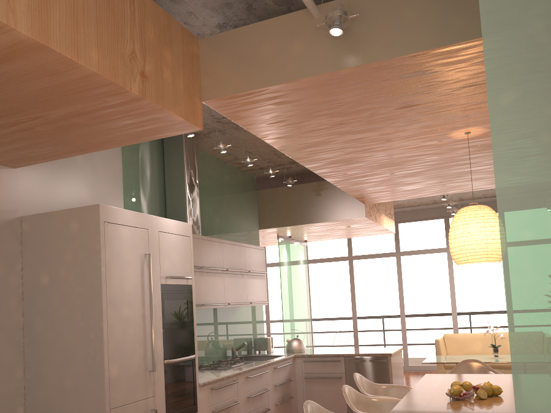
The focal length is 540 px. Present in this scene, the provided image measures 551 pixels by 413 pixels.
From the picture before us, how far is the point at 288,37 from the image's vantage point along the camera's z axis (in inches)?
127

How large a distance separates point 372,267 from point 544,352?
10101 mm

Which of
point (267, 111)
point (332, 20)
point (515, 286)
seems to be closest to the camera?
point (515, 286)

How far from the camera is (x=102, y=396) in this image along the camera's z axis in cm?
343

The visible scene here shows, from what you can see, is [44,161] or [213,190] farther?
[213,190]

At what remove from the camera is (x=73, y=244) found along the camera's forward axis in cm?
369

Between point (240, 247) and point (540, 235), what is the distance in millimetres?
4869

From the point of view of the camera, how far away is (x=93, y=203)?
466 cm

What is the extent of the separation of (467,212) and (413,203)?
22.7 ft

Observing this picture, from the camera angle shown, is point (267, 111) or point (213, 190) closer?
point (267, 111)

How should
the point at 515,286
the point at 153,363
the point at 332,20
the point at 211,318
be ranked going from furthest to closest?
1. the point at 211,318
2. the point at 153,363
3. the point at 332,20
4. the point at 515,286

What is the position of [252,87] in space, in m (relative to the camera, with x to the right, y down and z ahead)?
(-0.14, -0.69, 3.26)

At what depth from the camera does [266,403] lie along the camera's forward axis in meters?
5.67

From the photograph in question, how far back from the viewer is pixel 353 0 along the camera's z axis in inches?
122

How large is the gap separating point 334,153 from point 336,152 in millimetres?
20

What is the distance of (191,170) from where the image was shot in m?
5.68

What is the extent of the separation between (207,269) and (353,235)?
13.7ft

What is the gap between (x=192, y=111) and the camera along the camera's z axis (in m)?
3.25

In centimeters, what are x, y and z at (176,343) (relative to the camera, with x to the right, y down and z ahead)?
(-80, 110, 426)

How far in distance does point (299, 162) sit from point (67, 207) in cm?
202

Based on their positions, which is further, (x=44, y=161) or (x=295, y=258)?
(x=295, y=258)

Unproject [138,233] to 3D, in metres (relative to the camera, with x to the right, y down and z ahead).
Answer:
(-1.02, 0.20, 4.00)

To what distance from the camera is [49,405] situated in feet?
11.8
